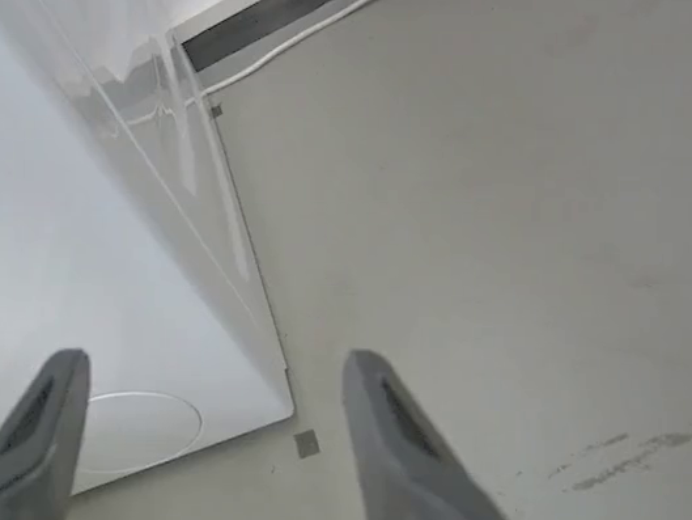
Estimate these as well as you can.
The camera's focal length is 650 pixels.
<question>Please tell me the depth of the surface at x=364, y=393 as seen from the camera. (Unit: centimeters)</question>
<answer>I'd say 10.1 cm.</answer>
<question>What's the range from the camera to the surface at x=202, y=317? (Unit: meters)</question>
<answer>It's 0.355 m away.</answer>
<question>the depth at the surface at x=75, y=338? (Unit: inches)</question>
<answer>13.2 in from the camera.</answer>
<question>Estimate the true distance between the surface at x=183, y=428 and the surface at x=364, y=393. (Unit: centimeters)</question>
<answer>Looks like 36.8 cm.</answer>
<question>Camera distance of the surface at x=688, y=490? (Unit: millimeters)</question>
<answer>Roughly 416 mm.</answer>
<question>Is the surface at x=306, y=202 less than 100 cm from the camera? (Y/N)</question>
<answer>Y</answer>
